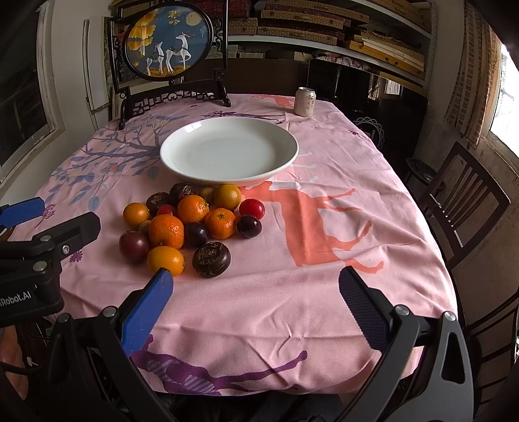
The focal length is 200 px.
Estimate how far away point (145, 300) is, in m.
0.07
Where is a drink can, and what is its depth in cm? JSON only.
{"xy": [305, 95], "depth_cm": 52.3}
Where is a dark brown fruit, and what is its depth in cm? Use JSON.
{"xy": [181, 189], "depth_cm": 25.1}
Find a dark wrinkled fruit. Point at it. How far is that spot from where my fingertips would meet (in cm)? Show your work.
Where the fingertips would meet: at (258, 267), depth ≈ 12.9 cm
Dark wrinkled fruit: at (211, 258), depth ≈ 19.5 cm
Ahead = object depth − fingertip depth = 19.5 − 12.9 = 6.6 cm
Right of the fingertips ≈ -4.7 cm
Down from the fingertips ≈ 1.1 cm
Distance = √(ahead² + right² + down²) = √(6.6² + (-4.7)² + 1.1²) = 8.2 cm
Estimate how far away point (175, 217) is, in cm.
21.5
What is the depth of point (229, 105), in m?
0.61
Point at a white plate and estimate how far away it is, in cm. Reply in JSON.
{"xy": [240, 151], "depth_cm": 37.6}
